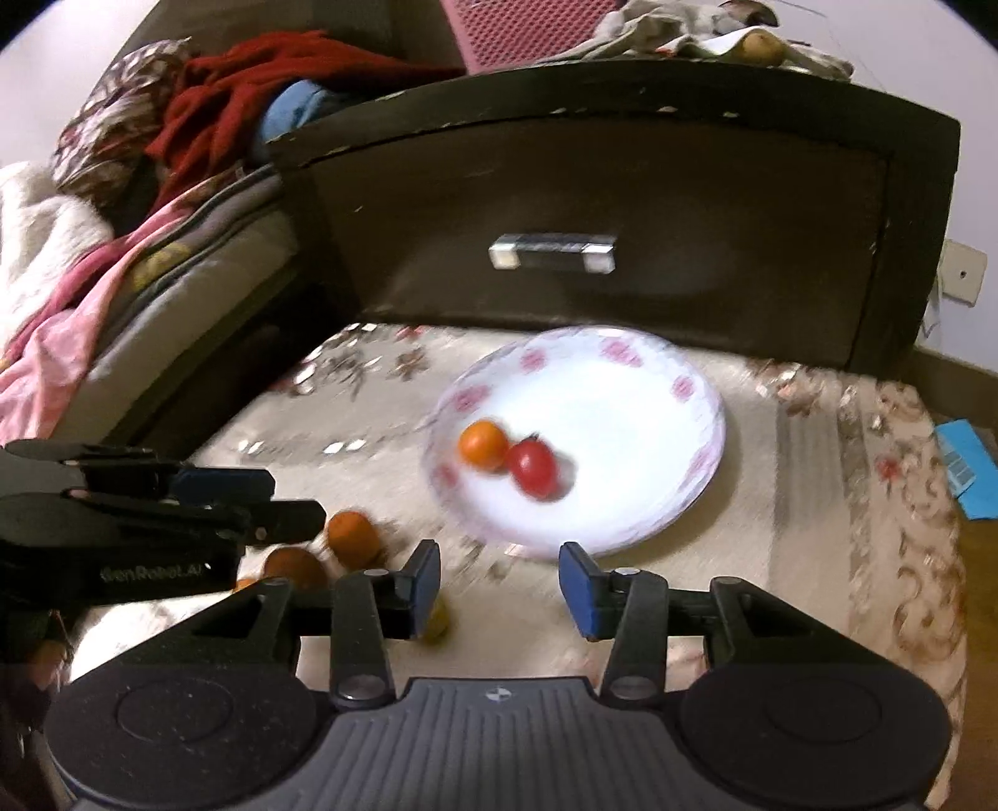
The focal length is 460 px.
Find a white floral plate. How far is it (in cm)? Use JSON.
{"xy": [615, 401], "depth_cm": 30.4}
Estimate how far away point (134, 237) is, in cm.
31.3
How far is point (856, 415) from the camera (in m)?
0.250
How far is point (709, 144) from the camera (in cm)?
21.2
